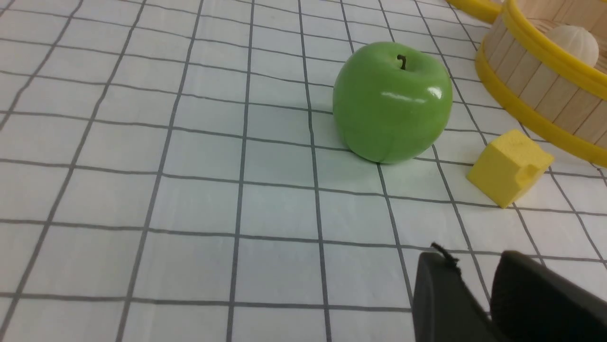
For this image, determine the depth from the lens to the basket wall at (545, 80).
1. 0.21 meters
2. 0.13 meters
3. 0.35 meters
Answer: 3. 0.35 meters
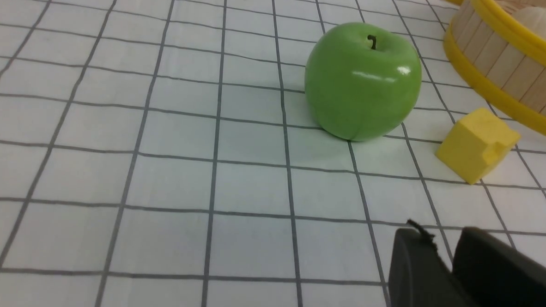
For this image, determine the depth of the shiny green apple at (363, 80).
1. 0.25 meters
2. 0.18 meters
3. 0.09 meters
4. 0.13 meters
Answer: 1. 0.25 meters
